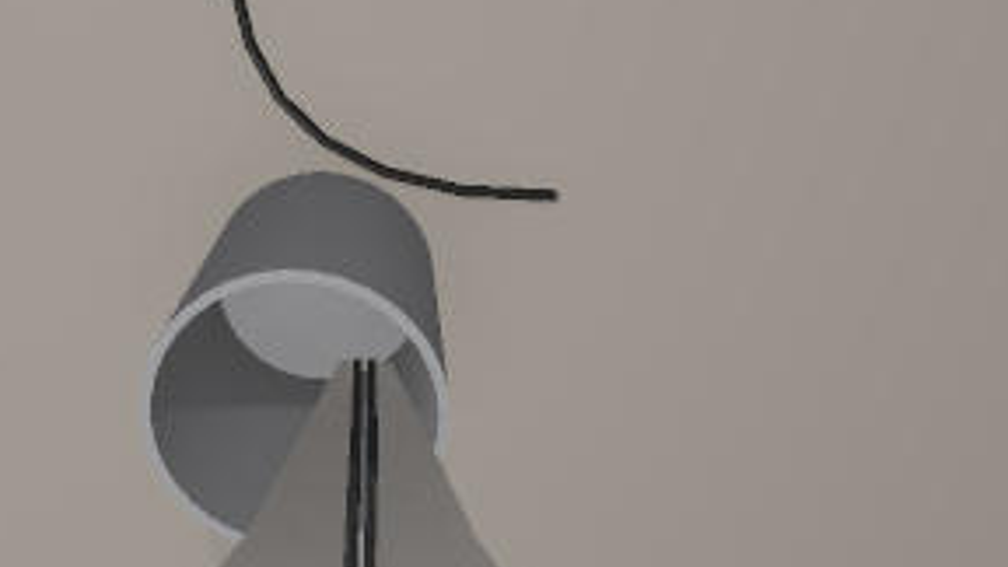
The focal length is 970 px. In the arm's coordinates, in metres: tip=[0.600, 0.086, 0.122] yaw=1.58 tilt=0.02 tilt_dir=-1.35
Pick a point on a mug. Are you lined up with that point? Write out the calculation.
Mug: at (288, 341)
Where the gripper would land: (377, 185)
Gap right in the image ≈ -0.030 m
Gap up in the image ≈ -0.057 m
Image right, in the arm's axes = (cos(yaw), sin(yaw)) = (cos(1.58), sin(1.58)) = (-0.009, 1.000)
Image up, in the arm's axes = (-sin(yaw), cos(yaw)) = (-1.000, -0.009)
Move = gap right × image right + gap up × image up = -0.030 × (-0.009, 1.000) + (-0.057) × (-1.000, -0.009) = (0.057, -0.029) m
Goal = tip + move = (0.600, 0.086) + (0.057, -0.029) = (0.657, 0.057) m
Length of the move = √(0.057² + (-0.029)²) = 0.064 m
Lined up (within 0.02 m)? 0.064 ≥ 0.02, so no
